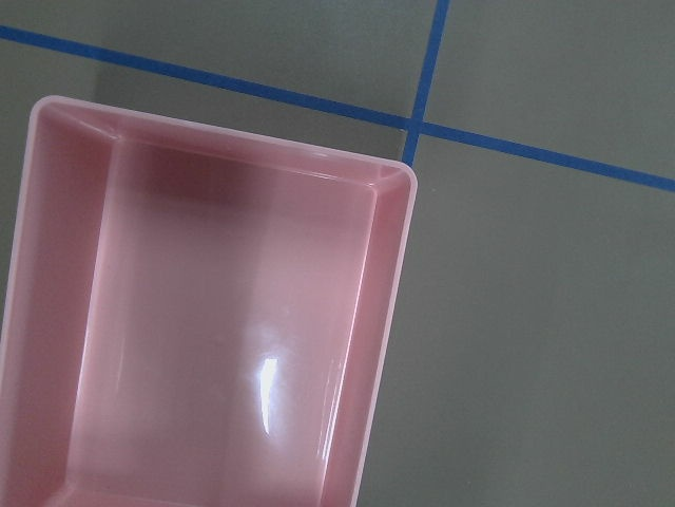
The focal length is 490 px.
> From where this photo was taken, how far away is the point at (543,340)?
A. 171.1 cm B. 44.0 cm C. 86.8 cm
B
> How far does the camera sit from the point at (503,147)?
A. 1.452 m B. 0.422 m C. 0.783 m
B
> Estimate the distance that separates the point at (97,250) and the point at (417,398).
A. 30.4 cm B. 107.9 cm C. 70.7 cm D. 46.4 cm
A
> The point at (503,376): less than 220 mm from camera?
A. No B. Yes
A
